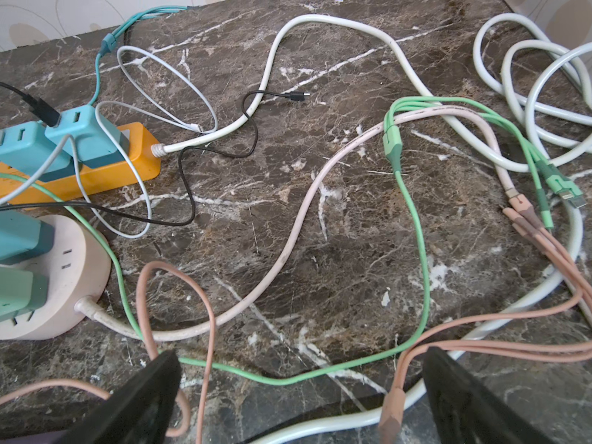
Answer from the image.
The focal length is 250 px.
Can you tell how far the spot at (x=439, y=131) is from the camera?
Options: 254 mm | 158 mm
254 mm
checking depth order, the spot at (x=487, y=211) or the spot at (x=218, y=415) nearer the camera?
Options: the spot at (x=218, y=415) | the spot at (x=487, y=211)
the spot at (x=218, y=415)
please estimate depth for the spot at (x=414, y=17)
Options: 872 mm | 530 mm | 322 mm | 196 mm
322 mm
100 mm — is the spot at (x=474, y=170) closer than that to the camera?
Options: Yes | No
No
For this image, is the camera closer to the spot at (x=511, y=315) or not, when compared with the spot at (x=454, y=62)?
Options: Yes | No
Yes
